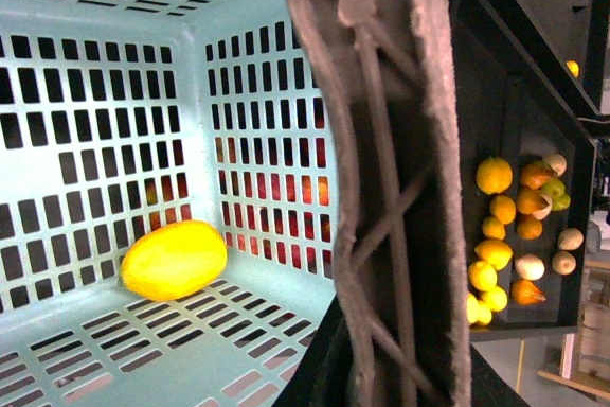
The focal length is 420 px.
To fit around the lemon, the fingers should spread 56 mm.
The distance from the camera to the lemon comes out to 313 mm.
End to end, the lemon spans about 79 mm.
